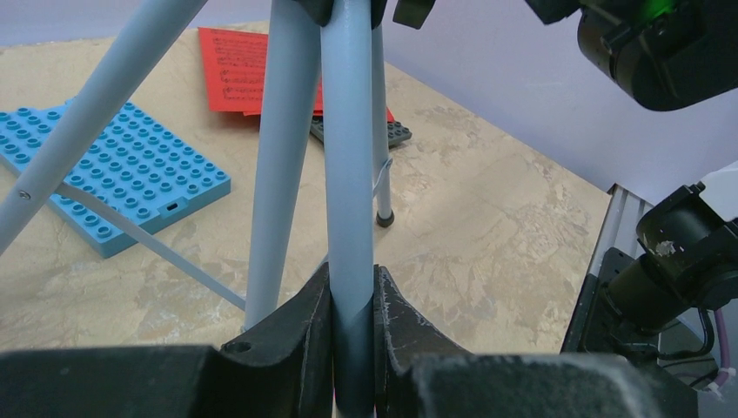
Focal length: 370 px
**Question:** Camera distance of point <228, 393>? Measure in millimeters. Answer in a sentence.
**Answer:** Relative to the camera, point <228, 393> sits at a depth of 42 millimeters.

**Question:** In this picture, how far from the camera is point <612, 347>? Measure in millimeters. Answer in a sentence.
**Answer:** From the lens, point <612, 347> is about 365 millimeters away.

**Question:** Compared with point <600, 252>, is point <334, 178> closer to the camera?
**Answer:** yes

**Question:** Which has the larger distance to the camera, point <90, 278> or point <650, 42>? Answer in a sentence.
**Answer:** Out of point <90, 278> and point <650, 42>, the one further from the camera is point <90, 278>.

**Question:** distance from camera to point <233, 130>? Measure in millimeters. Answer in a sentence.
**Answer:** Along the camera's viewing axis, point <233, 130> is 458 millimeters out.

